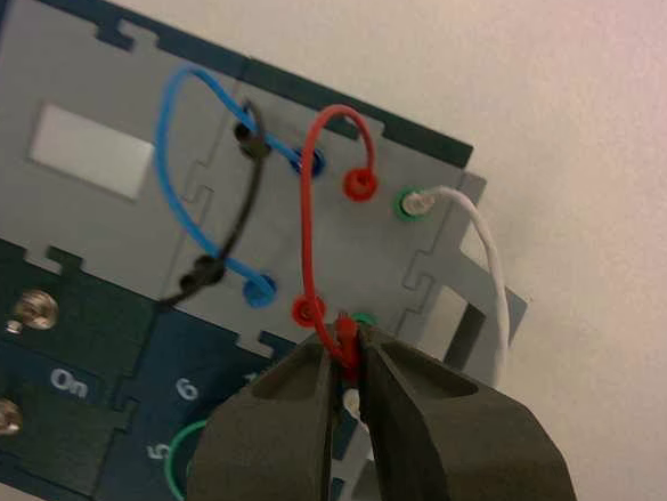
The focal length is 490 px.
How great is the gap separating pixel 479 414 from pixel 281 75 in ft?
0.519

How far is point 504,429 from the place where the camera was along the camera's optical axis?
0.075 m

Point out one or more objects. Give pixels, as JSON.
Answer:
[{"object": "red wire", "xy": [306, 201]}]

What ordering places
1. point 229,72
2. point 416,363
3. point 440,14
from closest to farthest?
point 416,363 < point 229,72 < point 440,14

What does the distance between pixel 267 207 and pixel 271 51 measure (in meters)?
0.124

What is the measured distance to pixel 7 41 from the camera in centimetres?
19.5

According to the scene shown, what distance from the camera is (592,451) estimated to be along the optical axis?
30.2 centimetres

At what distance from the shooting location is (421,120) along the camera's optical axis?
11.15 inches

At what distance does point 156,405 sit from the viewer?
8.27 inches

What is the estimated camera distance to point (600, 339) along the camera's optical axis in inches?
11.63

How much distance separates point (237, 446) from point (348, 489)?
0.538ft

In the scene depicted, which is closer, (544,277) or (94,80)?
(94,80)

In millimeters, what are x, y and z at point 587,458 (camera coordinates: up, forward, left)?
(-130, 303, -158)

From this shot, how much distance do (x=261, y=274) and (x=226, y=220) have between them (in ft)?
0.088

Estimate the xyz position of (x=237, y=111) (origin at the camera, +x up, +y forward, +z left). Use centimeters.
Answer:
(5.7, 19.7, 3.9)

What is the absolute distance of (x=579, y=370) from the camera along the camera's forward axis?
0.297m

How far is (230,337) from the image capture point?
0.207 meters

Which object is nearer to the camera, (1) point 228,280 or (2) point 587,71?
(1) point 228,280
